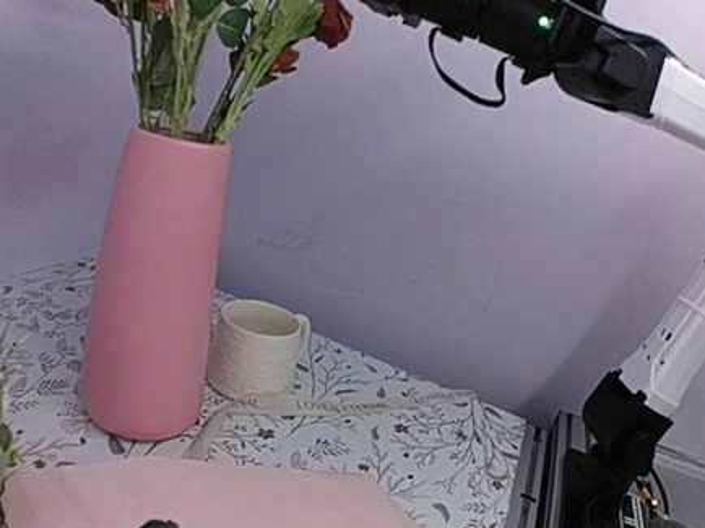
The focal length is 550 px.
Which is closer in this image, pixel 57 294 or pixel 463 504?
pixel 463 504

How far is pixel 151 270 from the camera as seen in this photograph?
42.0 centimetres

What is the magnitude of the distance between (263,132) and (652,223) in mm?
588

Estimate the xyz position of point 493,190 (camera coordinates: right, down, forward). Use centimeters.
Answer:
(19.0, -10.0, 73.3)

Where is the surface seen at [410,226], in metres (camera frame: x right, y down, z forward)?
(0.082, -0.053, 0.788)

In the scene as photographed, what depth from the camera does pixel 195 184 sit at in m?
0.415

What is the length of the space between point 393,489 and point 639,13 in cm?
65.0

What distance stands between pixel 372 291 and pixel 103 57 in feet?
1.730

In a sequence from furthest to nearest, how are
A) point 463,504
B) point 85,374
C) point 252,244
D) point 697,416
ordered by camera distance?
point 252,244 > point 697,416 > point 463,504 > point 85,374

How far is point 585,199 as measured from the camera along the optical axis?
686 millimetres

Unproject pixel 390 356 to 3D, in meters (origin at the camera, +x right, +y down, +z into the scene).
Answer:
(0.058, 0.141, 0.837)

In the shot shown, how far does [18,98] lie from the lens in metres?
0.599

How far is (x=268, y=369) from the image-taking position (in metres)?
0.576

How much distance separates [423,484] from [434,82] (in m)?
0.520

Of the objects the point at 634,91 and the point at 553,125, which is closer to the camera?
the point at 634,91

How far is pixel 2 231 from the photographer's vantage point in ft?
2.124

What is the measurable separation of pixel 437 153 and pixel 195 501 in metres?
0.542

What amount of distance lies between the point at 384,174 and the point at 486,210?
156 millimetres

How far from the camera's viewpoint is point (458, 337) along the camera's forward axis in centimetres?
78.9

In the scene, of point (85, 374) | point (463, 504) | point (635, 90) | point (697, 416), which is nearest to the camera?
point (635, 90)

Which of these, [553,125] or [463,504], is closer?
[463,504]

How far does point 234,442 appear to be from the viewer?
513 mm

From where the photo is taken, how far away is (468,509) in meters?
0.500
